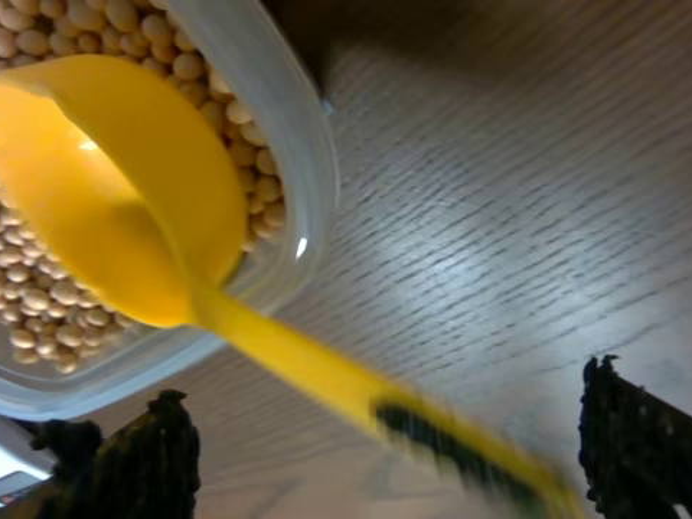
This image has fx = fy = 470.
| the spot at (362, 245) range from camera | 187 millimeters. |
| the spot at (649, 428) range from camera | 66 millimeters. |
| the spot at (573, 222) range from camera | 164 millimeters. |
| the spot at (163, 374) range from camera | 141 millimeters. |
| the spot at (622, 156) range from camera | 148 millimeters. |
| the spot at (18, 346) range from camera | 166 millimeters. |
